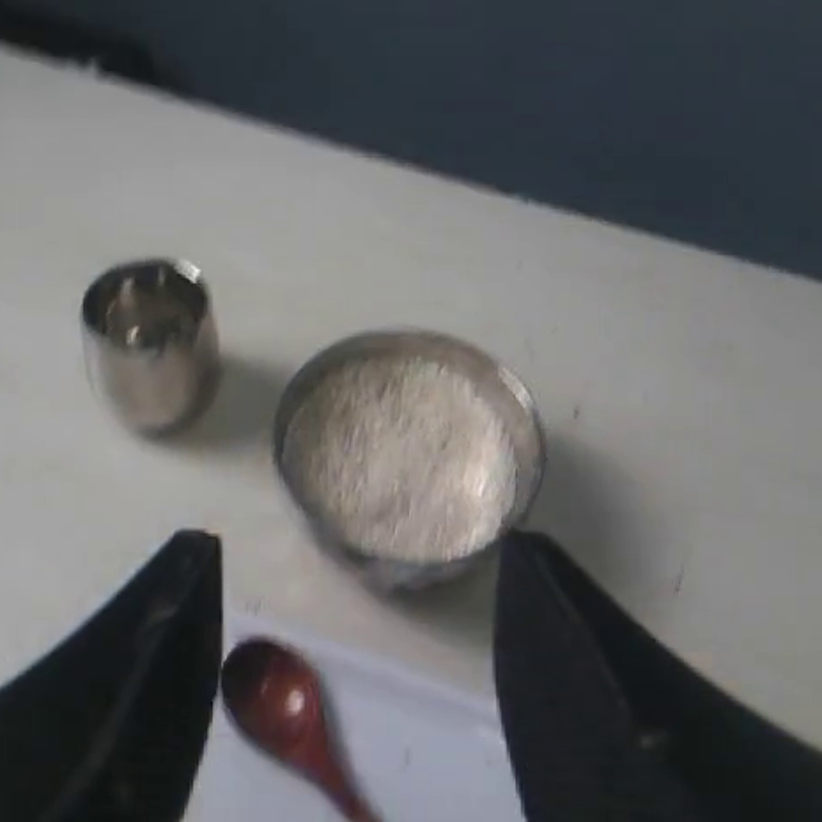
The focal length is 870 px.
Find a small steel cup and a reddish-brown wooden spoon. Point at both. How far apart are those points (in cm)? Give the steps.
Small steel cup: at (149, 341), depth: about 48.8 cm
Reddish-brown wooden spoon: at (279, 702), depth: about 41.1 cm
Difference across the image: about 18.9 cm
Depth difference = 48.8 - 41.1 = 7.7 cm
Distance = sqrt(difference across the image^2 + depth difference^2) = sqrt(18.9^2 + 7.7^2) = 20.4 cm
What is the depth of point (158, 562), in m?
0.104
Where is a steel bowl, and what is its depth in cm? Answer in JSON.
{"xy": [408, 456], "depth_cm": 46.9}
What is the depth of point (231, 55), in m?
0.916
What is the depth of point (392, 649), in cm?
43.7
